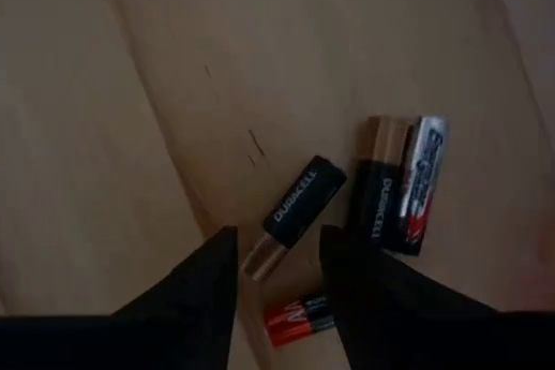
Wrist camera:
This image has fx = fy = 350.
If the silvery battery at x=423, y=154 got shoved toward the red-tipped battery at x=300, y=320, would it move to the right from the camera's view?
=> no
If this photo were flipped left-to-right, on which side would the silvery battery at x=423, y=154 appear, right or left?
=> left
